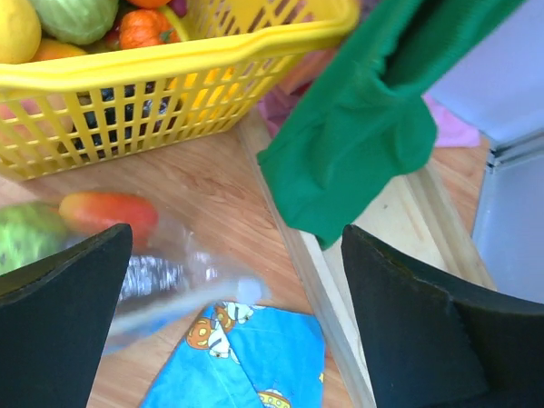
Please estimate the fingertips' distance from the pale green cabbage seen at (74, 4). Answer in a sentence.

From the fingertips, the distance to the pale green cabbage seen at (74, 4) comes to 31.5 centimeters.

